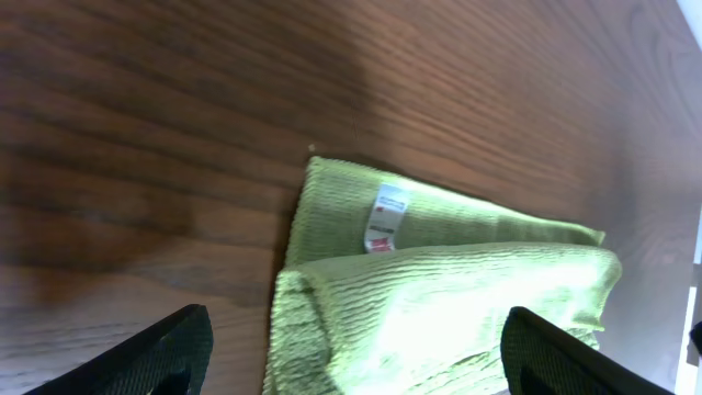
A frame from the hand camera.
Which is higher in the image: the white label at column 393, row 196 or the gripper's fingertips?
In the image, the white label at column 393, row 196 appears higher than the gripper's fingertips.
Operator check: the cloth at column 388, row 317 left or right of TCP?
From what I can see, right.
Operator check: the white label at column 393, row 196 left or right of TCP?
From what I can see, right.
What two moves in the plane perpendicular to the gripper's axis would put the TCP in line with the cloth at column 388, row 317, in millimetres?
It's 15 millimetres to the right and 33 millimetres down.
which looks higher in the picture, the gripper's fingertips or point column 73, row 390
In the picture, the gripper's fingertips appear higher than point column 73, row 390.
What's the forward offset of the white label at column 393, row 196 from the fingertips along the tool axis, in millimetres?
I'd say 86 millimetres.
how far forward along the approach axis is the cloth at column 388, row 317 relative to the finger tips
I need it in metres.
Something like 0.036 metres.
